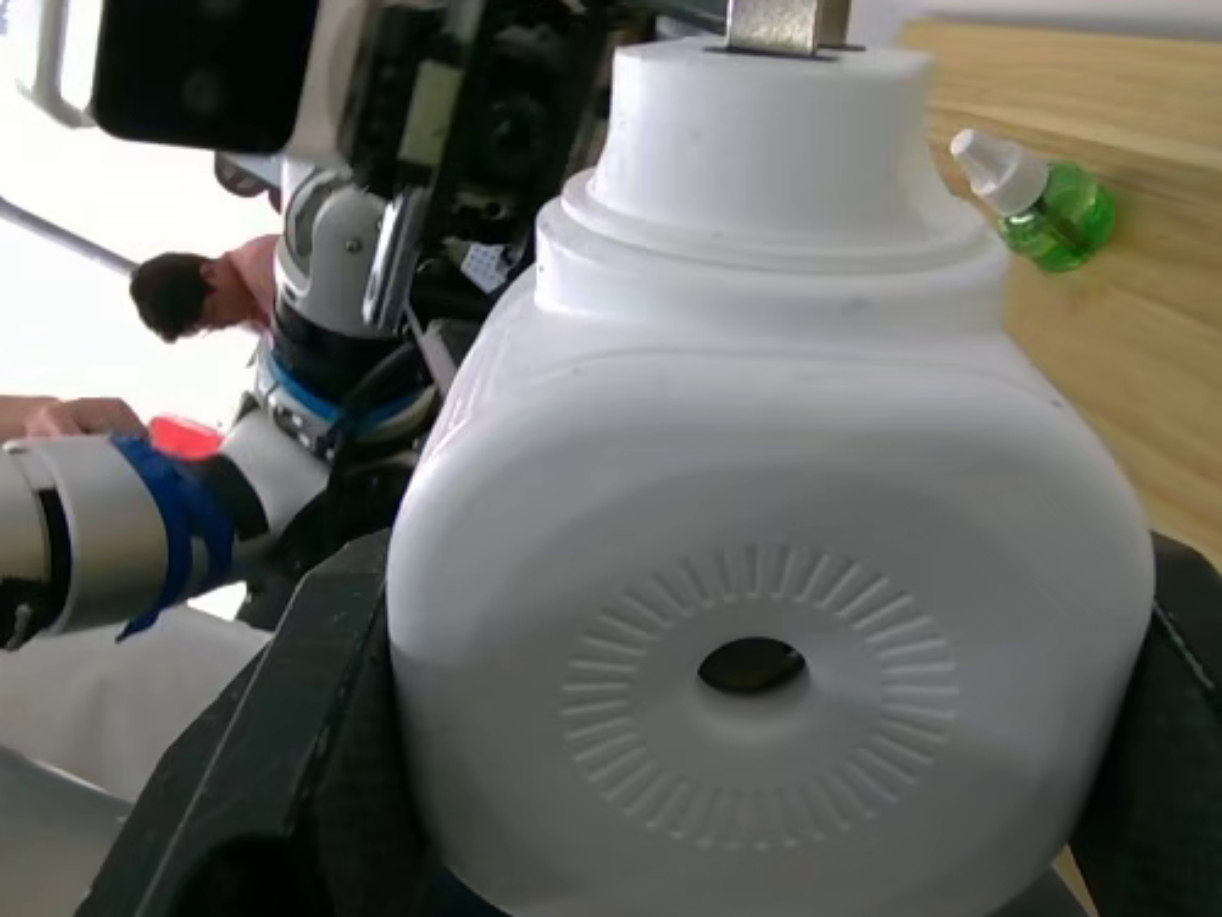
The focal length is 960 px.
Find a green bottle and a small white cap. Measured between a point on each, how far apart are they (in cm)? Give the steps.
Green bottle: pixel (1054, 210), depth ~ 42.2 cm
Small white cap: pixel (1006, 179), depth ~ 41.4 cm
Gap across the image ~ 2.7 cm
Depth gap = 42.2 - 41.4 = 0.8 cm
Total distance = sqrt(gap across the image**2 + depth gap**2) = sqrt(2.7**2 + 0.8**2) = 2.8 cm
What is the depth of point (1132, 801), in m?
0.074
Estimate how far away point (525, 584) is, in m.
0.067
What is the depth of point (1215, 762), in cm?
6.3
